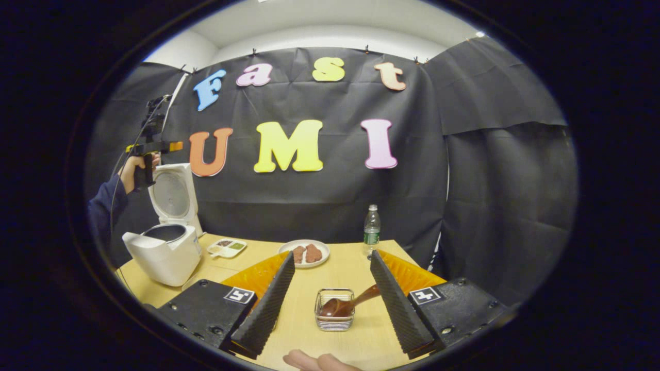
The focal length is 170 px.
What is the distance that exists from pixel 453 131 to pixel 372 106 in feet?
1.627

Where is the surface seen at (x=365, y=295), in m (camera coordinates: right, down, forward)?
(0.056, 0.198, 0.215)

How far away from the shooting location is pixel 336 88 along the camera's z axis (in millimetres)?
772

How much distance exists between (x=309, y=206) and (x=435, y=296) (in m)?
0.769

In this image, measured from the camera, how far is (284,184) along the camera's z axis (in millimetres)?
797

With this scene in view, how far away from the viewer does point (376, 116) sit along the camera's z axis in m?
0.787

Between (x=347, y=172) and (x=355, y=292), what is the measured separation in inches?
23.73

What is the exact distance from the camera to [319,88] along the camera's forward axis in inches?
30.19

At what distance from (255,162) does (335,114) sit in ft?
1.658

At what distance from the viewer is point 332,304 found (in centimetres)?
27.1

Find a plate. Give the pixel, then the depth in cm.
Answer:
[307,264], 51.0 cm

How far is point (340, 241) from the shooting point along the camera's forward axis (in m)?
0.837

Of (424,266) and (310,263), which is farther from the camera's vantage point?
(424,266)

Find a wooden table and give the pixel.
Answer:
(356,268)

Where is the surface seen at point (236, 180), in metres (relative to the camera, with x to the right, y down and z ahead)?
(-0.495, -0.052, 0.763)

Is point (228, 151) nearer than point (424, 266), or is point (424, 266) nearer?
point (228, 151)

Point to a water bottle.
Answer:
[372, 224]

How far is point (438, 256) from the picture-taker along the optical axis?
0.814 m

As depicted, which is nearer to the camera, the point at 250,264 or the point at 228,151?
the point at 250,264

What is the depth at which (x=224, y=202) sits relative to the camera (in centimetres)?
75.1
